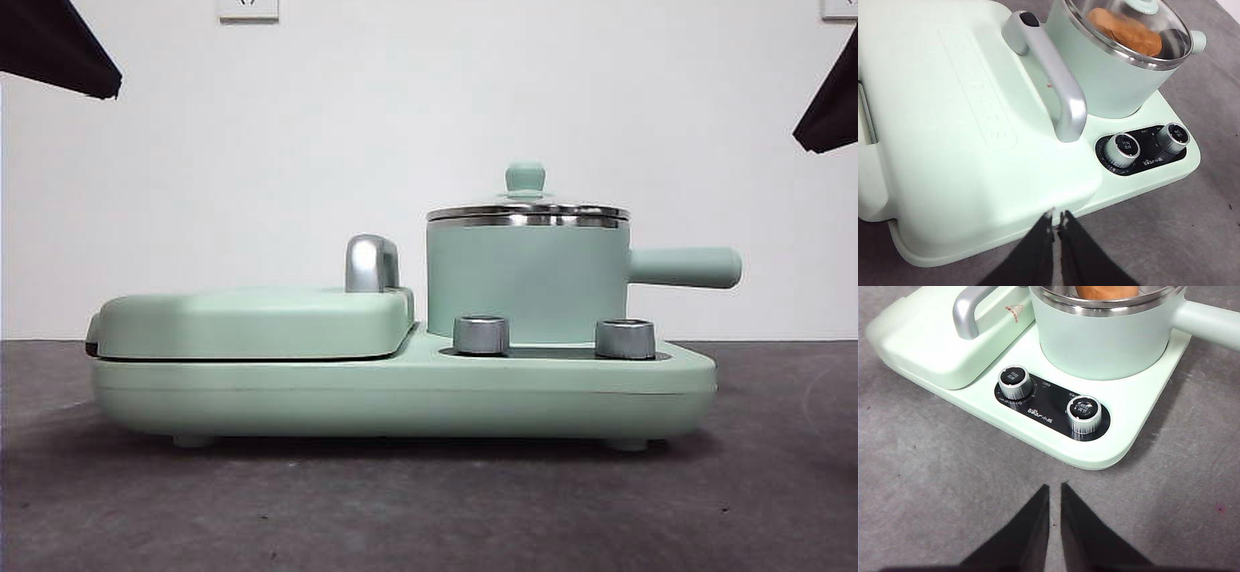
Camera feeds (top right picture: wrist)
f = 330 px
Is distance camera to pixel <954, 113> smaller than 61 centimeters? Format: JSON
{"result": true}
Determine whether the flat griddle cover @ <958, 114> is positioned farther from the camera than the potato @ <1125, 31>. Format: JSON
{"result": false}
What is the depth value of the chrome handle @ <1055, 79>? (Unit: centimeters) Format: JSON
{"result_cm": 28.1}
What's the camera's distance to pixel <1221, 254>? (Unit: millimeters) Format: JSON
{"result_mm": 394}
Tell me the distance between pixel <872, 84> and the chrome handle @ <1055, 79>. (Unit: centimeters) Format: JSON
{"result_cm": 14.4}
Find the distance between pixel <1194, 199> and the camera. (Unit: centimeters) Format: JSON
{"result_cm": 43.1}
